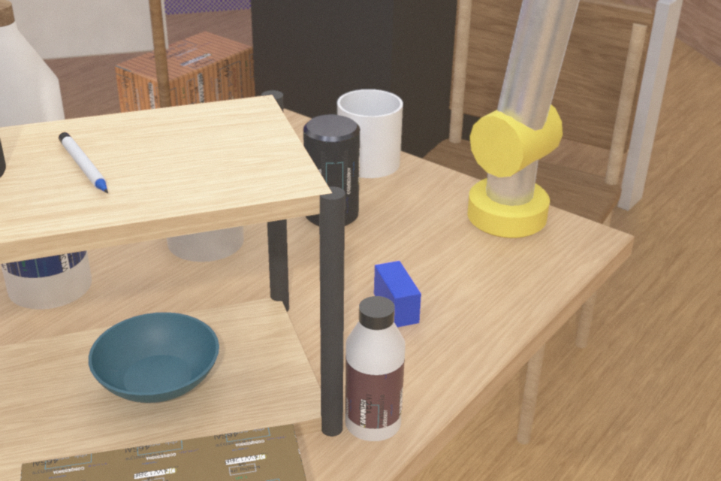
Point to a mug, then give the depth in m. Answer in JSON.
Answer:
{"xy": [375, 129], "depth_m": 1.193}

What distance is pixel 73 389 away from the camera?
0.856m

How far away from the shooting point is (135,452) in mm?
716

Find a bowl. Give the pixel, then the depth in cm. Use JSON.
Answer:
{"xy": [154, 356], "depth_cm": 89.0}

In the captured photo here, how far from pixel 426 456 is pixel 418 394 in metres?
0.065

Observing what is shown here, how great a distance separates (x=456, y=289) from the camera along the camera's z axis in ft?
3.362

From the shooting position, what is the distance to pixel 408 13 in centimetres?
224.1

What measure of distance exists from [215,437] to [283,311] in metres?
0.245

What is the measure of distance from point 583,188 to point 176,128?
140.4 cm

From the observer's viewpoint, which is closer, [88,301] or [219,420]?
[219,420]

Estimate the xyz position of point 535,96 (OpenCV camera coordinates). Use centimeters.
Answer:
(19.2, -15.7, 102.7)

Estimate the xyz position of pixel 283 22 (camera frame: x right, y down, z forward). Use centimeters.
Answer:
(-19.8, -56.2, 241.9)

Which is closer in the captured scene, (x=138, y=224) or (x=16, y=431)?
(x=138, y=224)

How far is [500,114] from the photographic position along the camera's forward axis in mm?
1054

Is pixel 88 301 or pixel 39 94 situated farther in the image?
pixel 88 301

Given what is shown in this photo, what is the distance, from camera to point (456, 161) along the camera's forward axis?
2142mm

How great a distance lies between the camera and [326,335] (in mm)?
774

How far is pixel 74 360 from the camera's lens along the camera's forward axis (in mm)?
890

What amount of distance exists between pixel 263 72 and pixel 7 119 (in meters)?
1.714
